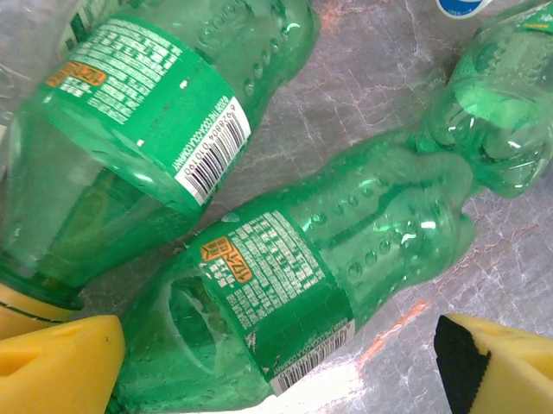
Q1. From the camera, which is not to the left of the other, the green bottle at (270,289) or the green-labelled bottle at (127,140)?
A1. the green bottle

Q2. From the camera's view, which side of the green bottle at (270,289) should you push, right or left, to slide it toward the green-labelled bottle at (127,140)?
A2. right

